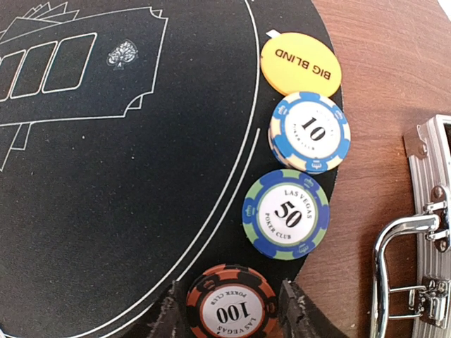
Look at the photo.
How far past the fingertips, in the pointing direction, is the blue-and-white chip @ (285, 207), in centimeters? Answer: Approx. 2.2 cm
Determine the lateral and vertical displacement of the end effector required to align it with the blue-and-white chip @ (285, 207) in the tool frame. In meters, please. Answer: Right: 0.023 m; up: 0.031 m
